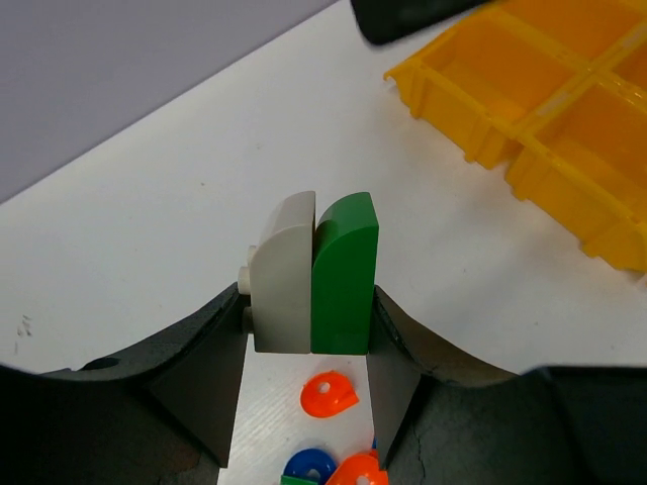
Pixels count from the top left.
The distance from the camera to the green brick @ 347,231 comes out to 11.4 centimeters.
The longest measurement of the green brick @ 347,231 is around 5.4 centimeters.
The width of the green brick @ 347,231 is 1.8 centimeters.
